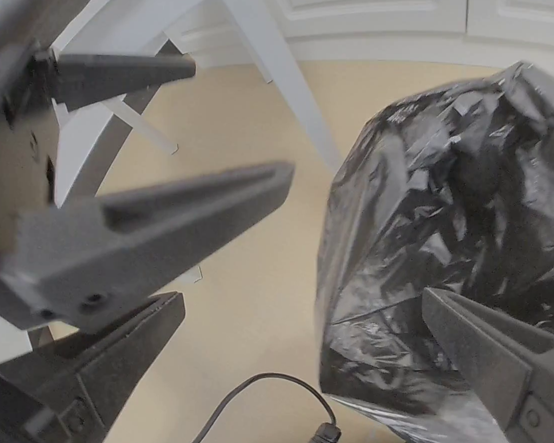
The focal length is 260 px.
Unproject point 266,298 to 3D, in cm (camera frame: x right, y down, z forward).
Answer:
(-1.8, 12.7, 43.0)

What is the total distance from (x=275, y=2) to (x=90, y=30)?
1.502 feet

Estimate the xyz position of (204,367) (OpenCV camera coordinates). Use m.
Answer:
(-0.129, 0.264, 0.443)

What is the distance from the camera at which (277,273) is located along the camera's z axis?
1.422ft

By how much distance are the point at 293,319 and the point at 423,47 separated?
1.782 ft

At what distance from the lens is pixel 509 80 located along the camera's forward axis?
0.346ft

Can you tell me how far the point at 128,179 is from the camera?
2.516ft

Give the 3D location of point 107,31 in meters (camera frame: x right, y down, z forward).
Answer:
(-0.112, -0.112, 0.119)

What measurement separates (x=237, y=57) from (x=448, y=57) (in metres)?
0.565

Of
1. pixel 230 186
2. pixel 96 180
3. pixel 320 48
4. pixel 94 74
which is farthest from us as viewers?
pixel 96 180

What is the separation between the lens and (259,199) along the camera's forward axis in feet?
0.220

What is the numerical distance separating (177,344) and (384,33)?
727mm

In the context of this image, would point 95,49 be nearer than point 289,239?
Yes

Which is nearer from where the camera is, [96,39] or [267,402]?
[96,39]

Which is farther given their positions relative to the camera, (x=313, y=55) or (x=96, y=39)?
(x=313, y=55)

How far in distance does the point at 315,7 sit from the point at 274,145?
11.63 inches

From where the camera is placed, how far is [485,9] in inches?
9.38

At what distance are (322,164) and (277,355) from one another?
329 mm

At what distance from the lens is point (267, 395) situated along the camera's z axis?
379 mm

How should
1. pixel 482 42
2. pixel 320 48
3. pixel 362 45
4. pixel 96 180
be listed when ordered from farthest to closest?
pixel 96 180
pixel 320 48
pixel 362 45
pixel 482 42

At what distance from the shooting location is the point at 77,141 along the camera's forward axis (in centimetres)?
78.0

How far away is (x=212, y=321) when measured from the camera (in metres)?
0.463

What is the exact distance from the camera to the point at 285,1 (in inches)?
15.71
